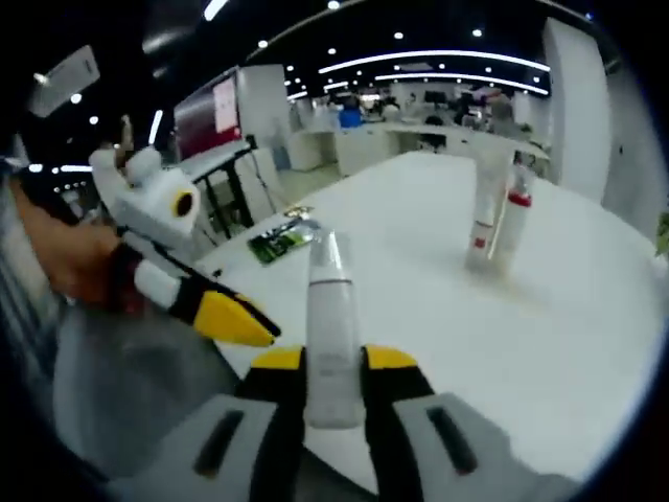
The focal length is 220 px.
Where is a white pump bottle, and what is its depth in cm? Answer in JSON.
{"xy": [331, 333], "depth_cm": 10.7}
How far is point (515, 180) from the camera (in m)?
0.207
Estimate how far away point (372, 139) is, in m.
2.488
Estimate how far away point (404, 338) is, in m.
0.223
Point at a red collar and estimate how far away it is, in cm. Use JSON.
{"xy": [520, 199], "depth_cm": 20.4}
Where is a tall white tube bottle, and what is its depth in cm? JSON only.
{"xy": [484, 218], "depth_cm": 24.4}
